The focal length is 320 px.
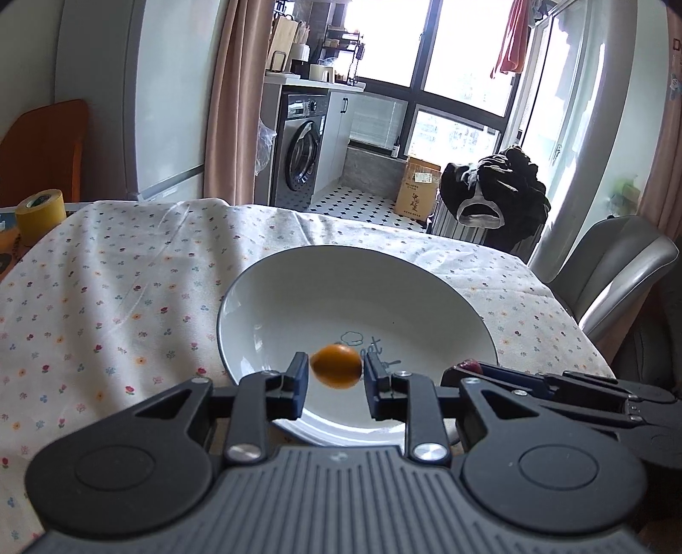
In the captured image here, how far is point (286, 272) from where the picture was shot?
0.27 m

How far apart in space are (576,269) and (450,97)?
1916 millimetres

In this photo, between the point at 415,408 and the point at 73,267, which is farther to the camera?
the point at 73,267

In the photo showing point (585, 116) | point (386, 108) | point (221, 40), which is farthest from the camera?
point (386, 108)

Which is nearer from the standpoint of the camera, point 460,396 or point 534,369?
point 460,396

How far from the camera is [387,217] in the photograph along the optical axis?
7.644 ft

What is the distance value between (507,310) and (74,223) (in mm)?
557

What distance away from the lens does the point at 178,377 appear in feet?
0.63

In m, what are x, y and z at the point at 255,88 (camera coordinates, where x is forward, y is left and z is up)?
(0.984, 0.304, 0.723)

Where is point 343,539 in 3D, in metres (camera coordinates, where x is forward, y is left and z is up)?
(0.038, -0.001, -0.040)

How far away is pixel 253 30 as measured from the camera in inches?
32.24

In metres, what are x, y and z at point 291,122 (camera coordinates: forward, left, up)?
(1.465, 0.238, 0.826)

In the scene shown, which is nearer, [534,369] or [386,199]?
[534,369]

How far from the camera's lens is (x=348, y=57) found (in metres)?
2.15

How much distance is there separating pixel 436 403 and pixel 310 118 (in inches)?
73.71

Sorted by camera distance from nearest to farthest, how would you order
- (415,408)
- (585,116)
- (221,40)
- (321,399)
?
(415,408)
(321,399)
(221,40)
(585,116)

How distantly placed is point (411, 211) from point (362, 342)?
227.5 centimetres

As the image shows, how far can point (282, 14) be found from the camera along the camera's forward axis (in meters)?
1.11

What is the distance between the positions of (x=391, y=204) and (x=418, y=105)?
2.955 feet

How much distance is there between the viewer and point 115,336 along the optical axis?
0.20 meters

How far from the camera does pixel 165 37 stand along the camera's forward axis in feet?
1.87

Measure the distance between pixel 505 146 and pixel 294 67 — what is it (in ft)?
5.65

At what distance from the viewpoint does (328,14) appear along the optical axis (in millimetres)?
1961
